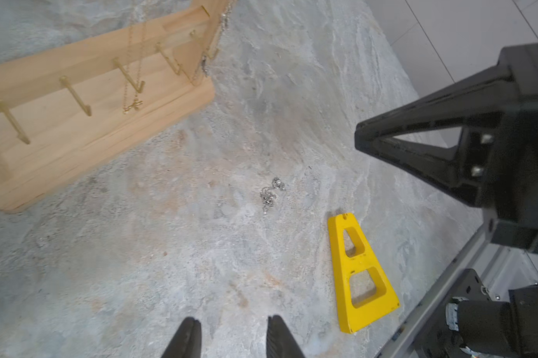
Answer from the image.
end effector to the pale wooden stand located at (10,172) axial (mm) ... 126
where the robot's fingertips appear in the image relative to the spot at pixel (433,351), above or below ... above
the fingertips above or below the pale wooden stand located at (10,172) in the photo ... below
